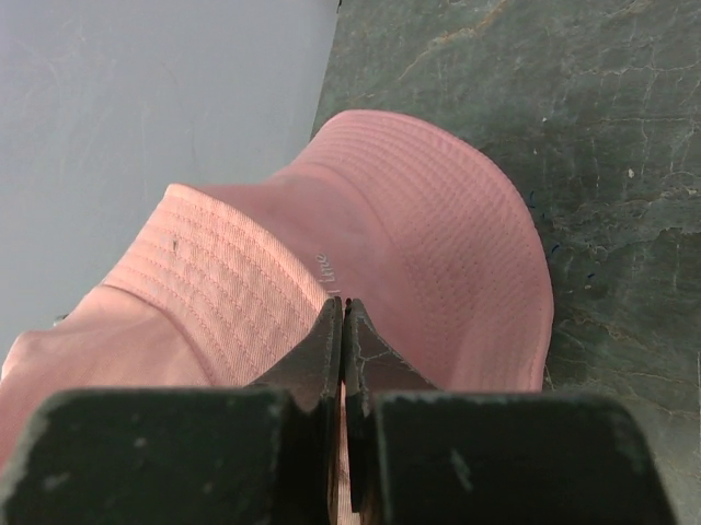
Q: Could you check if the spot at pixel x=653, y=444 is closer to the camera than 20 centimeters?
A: nope
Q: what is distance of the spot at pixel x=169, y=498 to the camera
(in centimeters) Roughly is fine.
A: 3 centimeters
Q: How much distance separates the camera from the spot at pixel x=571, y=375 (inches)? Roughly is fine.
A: 11 inches
